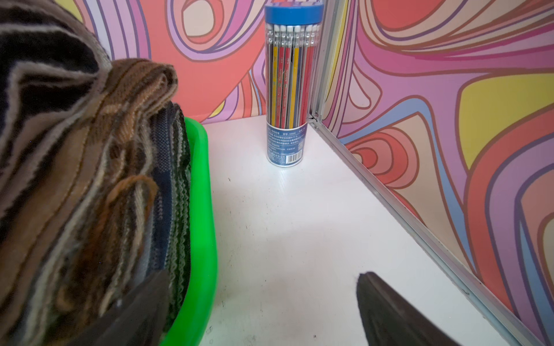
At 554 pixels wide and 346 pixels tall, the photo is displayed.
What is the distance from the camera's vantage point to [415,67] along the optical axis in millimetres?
278

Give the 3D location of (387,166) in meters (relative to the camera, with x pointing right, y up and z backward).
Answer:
(0.221, 0.010, -0.361)

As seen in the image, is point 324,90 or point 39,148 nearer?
point 39,148

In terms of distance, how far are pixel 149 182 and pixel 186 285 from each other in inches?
2.59

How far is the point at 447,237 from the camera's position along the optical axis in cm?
28.4

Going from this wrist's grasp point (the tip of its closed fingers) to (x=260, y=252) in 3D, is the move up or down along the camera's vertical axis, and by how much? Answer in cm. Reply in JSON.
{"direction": "down", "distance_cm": 3.7}

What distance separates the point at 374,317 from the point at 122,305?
3.96 inches

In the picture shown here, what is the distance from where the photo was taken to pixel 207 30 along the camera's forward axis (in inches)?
15.06

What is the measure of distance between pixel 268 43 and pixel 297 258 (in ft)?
0.80

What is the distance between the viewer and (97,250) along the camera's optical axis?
0.302 feet

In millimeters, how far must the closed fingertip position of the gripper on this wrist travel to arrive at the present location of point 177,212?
90

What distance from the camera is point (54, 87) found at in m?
0.11

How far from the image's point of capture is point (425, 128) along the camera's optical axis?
28.1 centimetres

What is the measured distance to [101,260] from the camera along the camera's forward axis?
0.09m

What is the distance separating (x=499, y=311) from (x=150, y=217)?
354 millimetres

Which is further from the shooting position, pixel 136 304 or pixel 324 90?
pixel 324 90

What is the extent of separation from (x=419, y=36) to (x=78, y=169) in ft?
1.26

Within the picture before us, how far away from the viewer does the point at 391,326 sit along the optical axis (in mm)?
73

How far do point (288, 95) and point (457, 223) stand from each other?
287 millimetres

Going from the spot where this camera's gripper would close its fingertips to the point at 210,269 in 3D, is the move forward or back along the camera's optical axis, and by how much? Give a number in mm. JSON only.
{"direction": "forward", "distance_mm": 25}

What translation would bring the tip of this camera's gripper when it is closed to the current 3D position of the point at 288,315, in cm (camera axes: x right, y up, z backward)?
(1.8, -7.8, -9.2)

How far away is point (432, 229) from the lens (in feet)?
0.99

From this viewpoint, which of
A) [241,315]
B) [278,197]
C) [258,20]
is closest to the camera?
[241,315]

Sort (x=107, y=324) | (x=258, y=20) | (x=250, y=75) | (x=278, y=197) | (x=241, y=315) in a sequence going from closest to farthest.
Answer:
(x=107, y=324)
(x=241, y=315)
(x=278, y=197)
(x=258, y=20)
(x=250, y=75)

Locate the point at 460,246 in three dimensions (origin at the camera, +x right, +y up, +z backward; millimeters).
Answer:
(267, -96, -270)

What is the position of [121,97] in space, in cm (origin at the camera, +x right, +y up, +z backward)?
(-10.1, 4.8, -13.3)

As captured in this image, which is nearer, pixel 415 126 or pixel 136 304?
pixel 136 304
